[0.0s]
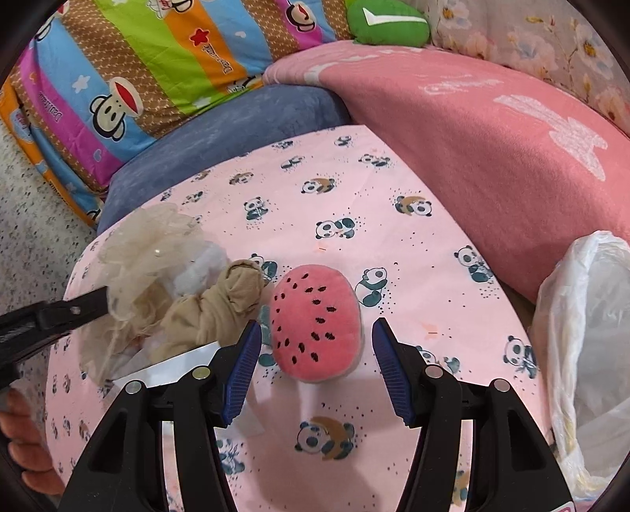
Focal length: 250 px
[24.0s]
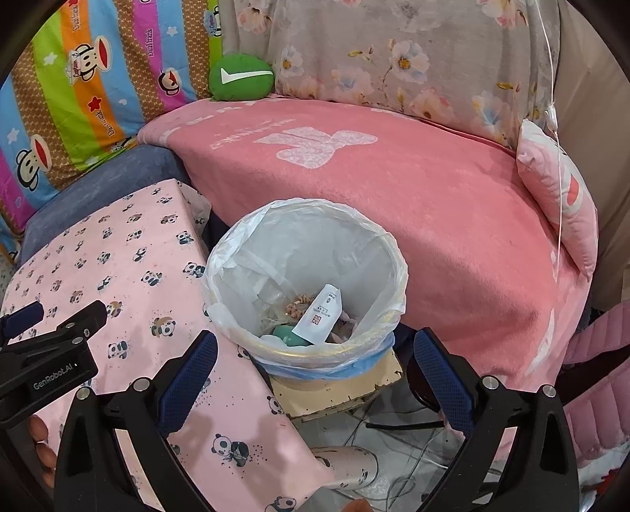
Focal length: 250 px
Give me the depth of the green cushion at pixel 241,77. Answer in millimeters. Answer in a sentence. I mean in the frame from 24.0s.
The distance between the camera and the green cushion at pixel 241,77 comes out to 927mm.
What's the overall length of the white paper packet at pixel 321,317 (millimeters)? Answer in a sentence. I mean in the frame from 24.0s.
The longest side of the white paper packet at pixel 321,317 is approximately 106mm.
